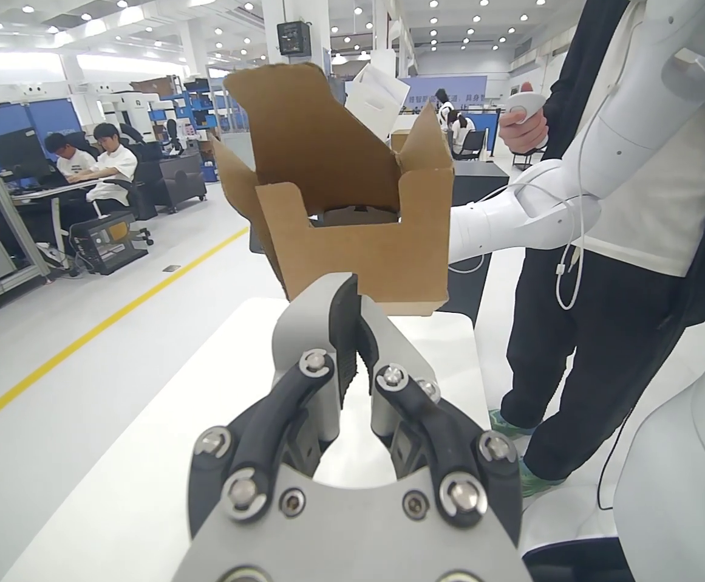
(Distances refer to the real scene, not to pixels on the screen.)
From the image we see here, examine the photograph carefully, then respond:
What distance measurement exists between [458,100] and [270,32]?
12.805ft

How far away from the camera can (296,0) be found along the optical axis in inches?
203.67

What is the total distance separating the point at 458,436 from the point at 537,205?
0.47 m

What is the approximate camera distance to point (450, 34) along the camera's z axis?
240.49 inches

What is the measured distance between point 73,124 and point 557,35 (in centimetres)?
905.7

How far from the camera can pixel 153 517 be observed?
1.169 feet

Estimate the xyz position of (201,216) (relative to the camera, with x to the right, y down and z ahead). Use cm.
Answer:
(-197.8, -97.3, 378.3)

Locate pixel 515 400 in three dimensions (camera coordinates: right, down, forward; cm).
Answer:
(59.2, 39.8, 102.2)

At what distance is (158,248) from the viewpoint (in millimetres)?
2879

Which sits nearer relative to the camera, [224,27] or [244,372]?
[244,372]

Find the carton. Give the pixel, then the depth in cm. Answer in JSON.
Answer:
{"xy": [364, 243], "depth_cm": 14.3}

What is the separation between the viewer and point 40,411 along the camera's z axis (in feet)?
4.13

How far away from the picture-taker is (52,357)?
1.56 metres

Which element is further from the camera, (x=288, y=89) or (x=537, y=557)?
(x=537, y=557)

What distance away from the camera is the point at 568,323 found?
72.1 cm

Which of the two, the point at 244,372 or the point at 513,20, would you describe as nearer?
the point at 244,372

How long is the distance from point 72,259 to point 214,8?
19.030ft

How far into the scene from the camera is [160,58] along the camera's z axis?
18.710 feet
